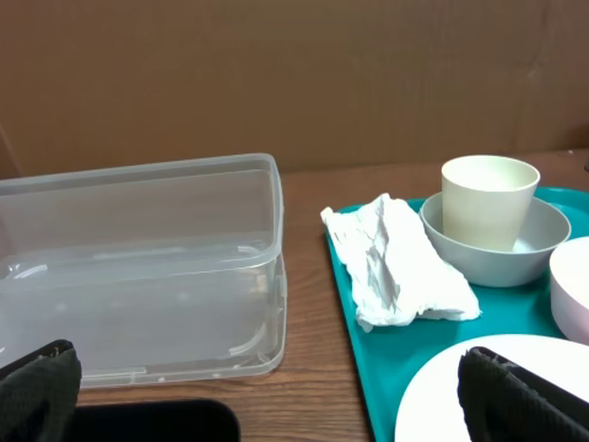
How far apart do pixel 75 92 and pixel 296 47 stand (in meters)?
0.314

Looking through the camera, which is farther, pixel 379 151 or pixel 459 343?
pixel 379 151

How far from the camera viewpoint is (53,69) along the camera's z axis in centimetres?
52.4

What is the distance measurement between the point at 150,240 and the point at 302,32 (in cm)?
32.2

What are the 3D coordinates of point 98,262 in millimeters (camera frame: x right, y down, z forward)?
(-217, 45, 428)

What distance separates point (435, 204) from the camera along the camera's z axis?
1.297ft

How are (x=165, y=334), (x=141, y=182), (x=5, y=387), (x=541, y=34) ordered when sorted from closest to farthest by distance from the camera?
(x=5, y=387)
(x=165, y=334)
(x=141, y=182)
(x=541, y=34)

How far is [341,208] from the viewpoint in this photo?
0.483 metres

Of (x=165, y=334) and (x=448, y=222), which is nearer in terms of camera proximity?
(x=165, y=334)

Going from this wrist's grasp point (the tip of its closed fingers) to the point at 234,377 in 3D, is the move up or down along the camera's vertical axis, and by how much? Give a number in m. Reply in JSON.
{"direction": "down", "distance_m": 0.081}

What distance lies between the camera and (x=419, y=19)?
1.673 feet

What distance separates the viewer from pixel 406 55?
532 millimetres

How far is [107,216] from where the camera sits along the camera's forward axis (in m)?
0.426

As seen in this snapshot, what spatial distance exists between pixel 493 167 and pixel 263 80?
316 mm

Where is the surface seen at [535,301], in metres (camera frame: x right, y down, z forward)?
(0.198, 0.066, 0.337)

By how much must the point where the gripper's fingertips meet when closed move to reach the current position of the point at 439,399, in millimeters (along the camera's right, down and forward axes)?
(95, 76, 153)

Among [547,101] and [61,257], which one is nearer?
[61,257]

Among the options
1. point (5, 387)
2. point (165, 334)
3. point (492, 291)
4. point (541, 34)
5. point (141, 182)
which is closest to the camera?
point (5, 387)

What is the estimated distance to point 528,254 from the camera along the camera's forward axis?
0.318 metres

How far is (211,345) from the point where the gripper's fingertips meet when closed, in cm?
22.3

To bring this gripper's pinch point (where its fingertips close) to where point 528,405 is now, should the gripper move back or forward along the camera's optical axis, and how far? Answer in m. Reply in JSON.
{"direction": "back", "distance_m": 0.021}

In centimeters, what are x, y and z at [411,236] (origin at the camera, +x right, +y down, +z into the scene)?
(10.0, 1.3, 34.7)

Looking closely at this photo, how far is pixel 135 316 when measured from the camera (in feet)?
0.924

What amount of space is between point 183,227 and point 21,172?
0.357m

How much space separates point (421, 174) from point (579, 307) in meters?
0.323

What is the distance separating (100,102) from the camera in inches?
21.64

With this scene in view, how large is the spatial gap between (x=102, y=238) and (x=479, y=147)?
0.535m
